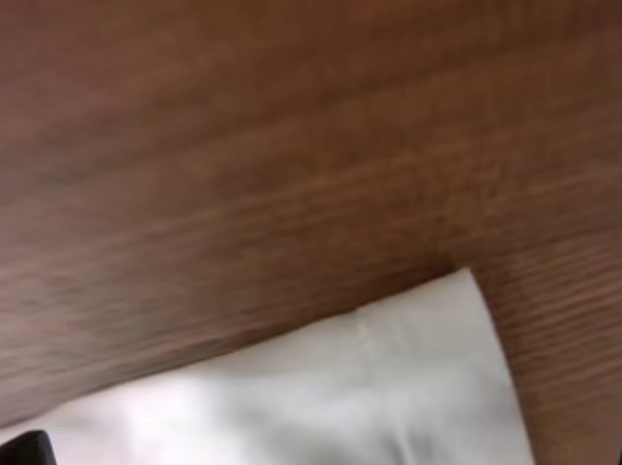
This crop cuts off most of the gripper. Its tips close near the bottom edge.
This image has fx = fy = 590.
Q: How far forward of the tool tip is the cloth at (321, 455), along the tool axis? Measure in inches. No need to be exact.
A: 1 inch
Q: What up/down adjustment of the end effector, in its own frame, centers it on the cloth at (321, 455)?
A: 22 mm down
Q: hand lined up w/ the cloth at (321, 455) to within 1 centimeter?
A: no
